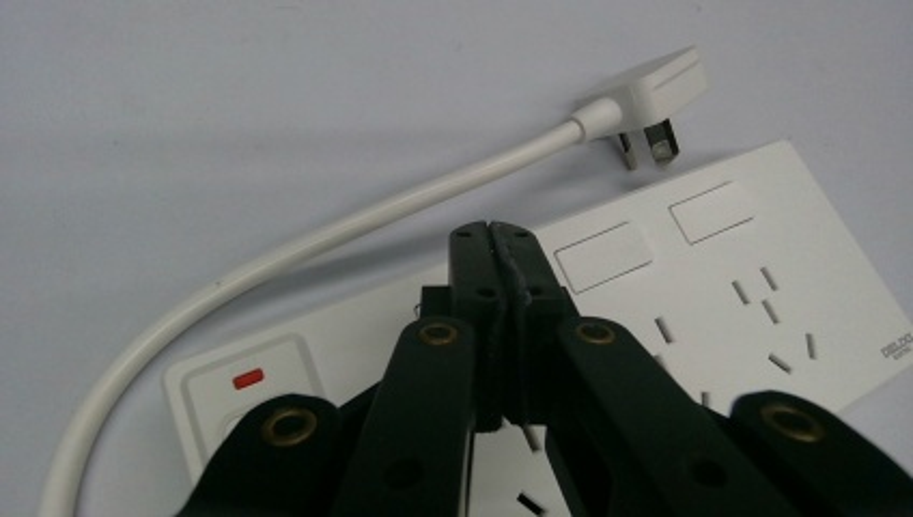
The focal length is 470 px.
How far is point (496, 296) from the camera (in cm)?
8.1
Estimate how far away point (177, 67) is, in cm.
16.1
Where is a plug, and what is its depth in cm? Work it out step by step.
Pixel: (636, 102)
Edges: (606, 137), (707, 87)
Apparent span = √((707 - 606)² + (137 - 87)²) = 113 px
True span ≈ 3.8 cm
Depth = focal length × true span / apparent span = 470 × 3.8 / 113 = 15.8 cm
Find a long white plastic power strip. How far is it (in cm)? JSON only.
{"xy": [718, 261], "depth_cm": 14.6}
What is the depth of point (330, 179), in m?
0.16
